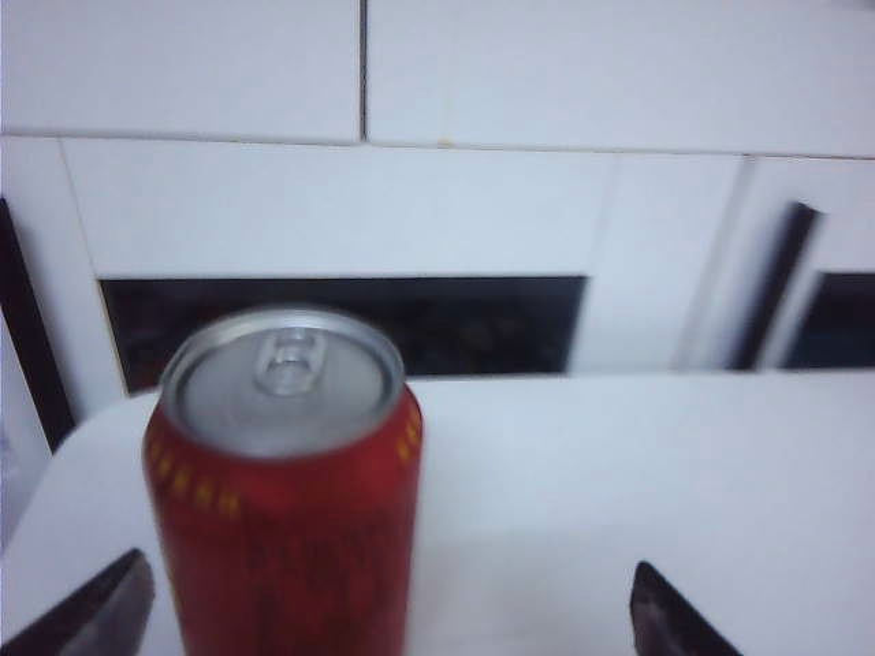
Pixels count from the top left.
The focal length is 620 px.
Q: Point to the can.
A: (279, 479)
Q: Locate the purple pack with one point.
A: no purple pack visible
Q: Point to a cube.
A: no cube in view
